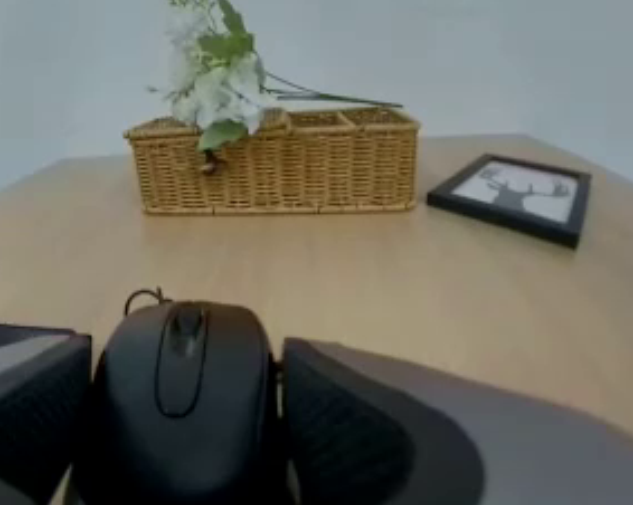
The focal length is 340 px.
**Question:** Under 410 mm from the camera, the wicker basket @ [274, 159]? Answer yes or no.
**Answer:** Yes

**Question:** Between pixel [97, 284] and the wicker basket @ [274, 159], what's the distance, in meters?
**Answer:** 0.200 m

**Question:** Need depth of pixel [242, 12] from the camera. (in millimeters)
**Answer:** 494 mm

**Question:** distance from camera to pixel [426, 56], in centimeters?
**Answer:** 57.5 cm

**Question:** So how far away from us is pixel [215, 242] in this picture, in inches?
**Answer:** 11.8 in

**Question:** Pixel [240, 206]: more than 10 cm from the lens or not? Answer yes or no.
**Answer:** Yes

